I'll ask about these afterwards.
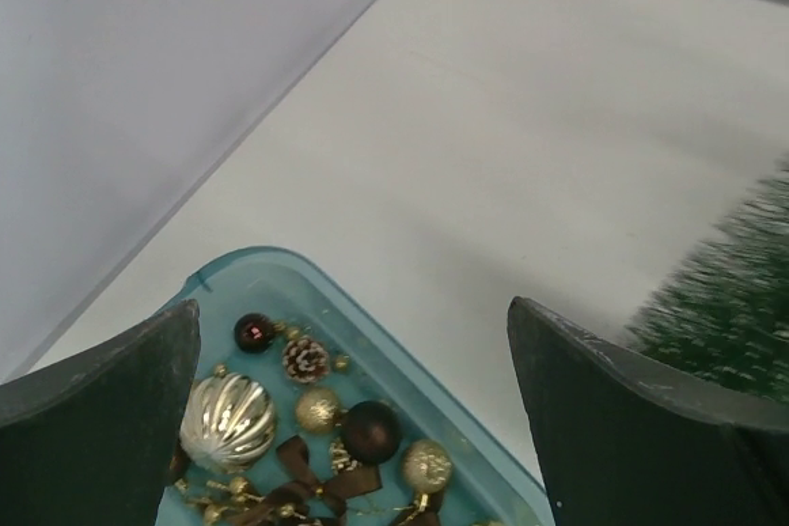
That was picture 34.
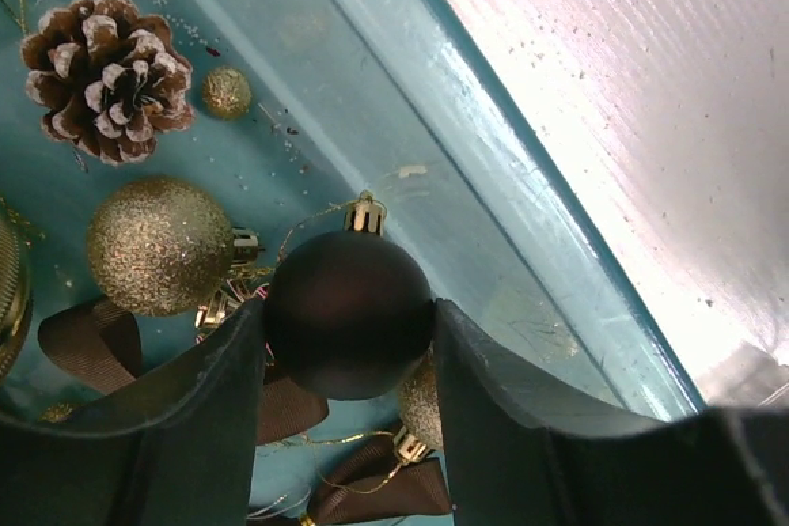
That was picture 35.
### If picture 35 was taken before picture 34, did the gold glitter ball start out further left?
yes

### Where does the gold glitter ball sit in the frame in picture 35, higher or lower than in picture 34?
higher

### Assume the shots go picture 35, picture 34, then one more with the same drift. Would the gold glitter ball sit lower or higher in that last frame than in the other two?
lower

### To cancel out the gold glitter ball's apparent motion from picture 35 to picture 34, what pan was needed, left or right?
right

